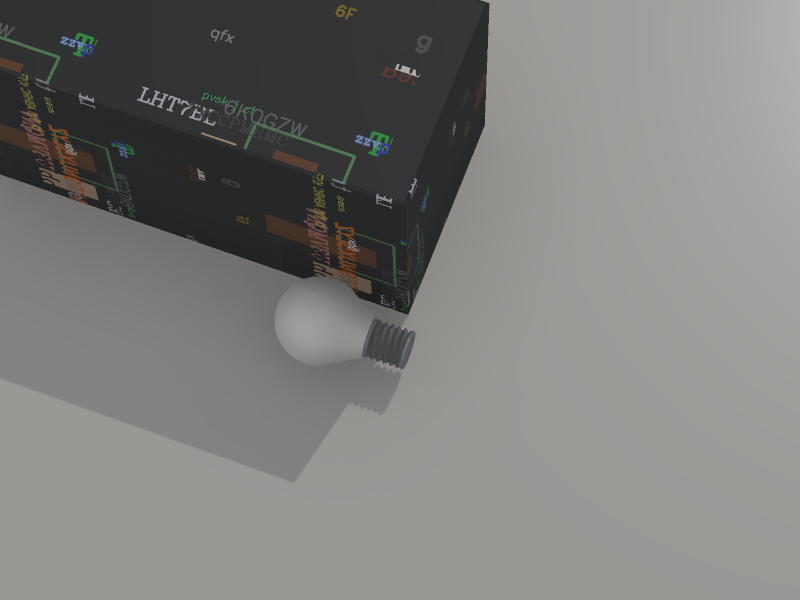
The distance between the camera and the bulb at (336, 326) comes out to 76.0 centimetres.
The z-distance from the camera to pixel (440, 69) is 72.9 centimetres.
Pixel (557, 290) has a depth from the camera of 78.8 centimetres.
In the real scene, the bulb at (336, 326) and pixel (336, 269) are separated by 2.1 centimetres, point to point.
